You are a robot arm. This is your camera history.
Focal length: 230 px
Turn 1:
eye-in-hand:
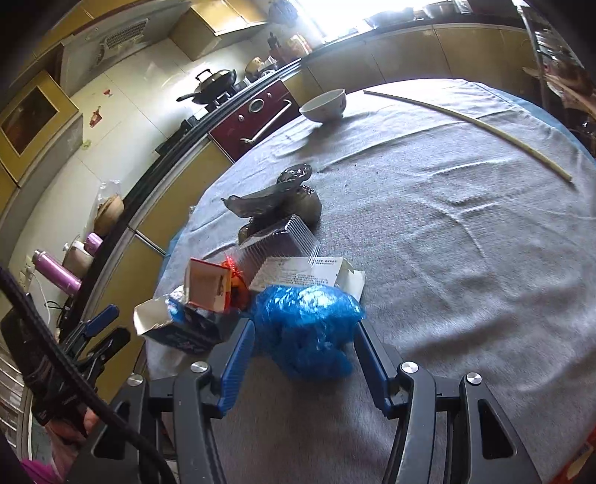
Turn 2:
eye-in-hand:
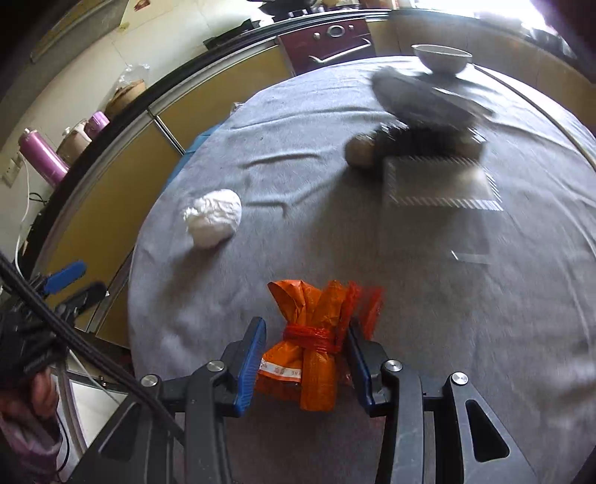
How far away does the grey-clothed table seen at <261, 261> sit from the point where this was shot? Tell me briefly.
6.8 in, roughly.

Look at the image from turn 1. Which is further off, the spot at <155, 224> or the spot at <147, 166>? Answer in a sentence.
That would be the spot at <147, 166>.

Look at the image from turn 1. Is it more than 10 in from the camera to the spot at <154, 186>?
yes

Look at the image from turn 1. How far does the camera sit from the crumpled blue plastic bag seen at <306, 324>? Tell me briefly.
5.1 in or so.

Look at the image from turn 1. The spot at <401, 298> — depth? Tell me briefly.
6.6 in, roughly.

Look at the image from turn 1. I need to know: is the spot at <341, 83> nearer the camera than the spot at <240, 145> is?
no

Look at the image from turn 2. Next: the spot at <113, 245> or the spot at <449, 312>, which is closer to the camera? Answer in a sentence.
It's the spot at <449, 312>.

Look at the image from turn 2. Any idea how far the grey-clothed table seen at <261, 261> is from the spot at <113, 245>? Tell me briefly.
Roughly 18.9 in.

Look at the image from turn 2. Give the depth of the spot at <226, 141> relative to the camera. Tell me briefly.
Roughly 12.5 in.

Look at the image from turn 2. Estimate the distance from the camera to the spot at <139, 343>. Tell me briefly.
6.9 in or so.

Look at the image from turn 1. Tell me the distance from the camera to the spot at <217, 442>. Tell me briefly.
Close to 6.7 in.

